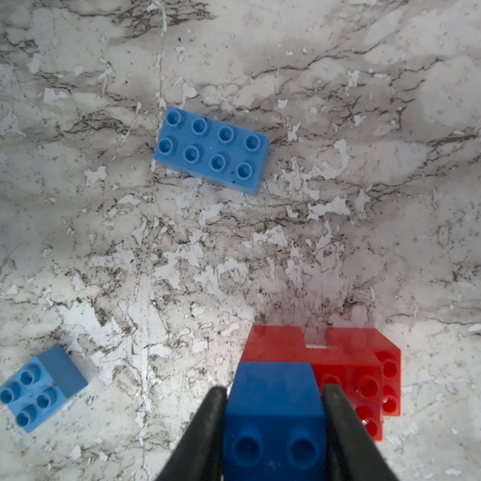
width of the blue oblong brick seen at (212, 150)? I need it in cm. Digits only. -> 3.3
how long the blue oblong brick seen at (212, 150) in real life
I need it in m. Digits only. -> 0.064
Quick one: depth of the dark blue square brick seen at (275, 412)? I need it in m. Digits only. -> 0.074
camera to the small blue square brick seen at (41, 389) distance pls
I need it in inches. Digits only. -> 6.6
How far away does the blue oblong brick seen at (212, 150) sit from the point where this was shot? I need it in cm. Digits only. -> 16.5
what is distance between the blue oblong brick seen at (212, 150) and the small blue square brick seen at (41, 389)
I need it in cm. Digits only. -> 16.9
